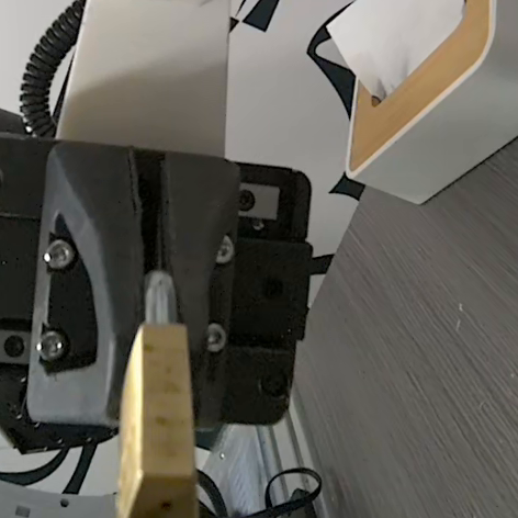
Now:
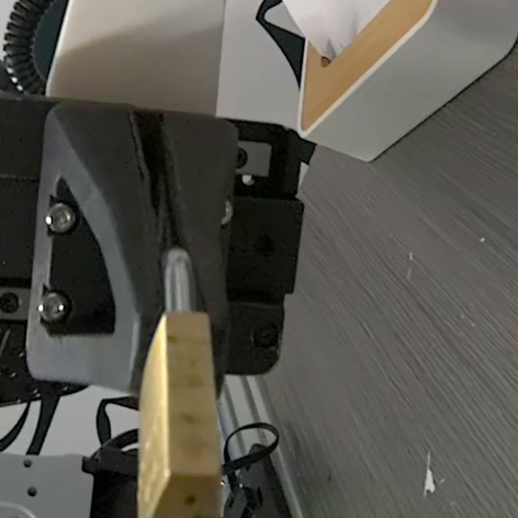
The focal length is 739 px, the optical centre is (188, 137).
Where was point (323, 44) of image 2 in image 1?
[373, 83]
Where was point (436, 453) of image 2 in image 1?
out of view
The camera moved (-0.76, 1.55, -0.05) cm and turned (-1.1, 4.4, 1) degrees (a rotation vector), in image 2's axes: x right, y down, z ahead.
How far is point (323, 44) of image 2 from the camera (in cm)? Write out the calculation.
In image 1: (373, 83)
Lens distortion: small, but non-square pixels can throw off triangulation
Estimated depth: about 57.3 cm
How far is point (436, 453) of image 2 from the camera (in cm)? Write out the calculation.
In image 1: out of view, so can't triangulate
Estimated depth: about 40.1 cm
